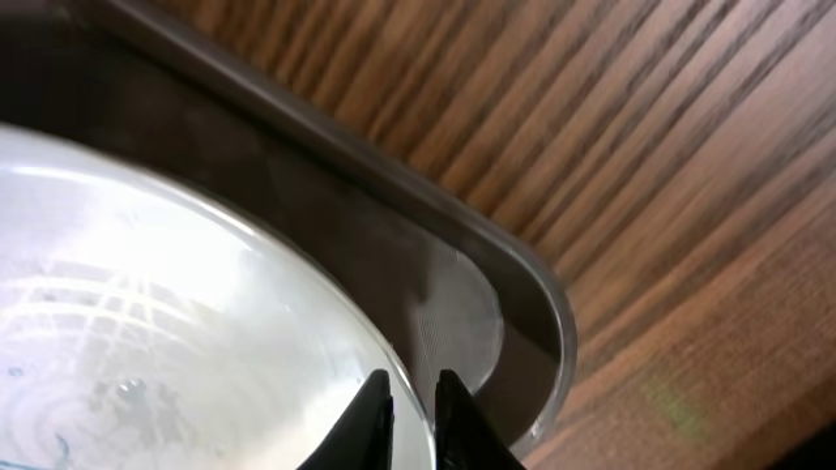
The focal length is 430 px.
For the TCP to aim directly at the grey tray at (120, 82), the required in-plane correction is 60 mm to the left and 63 mm up.
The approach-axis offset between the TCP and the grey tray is 19 mm.
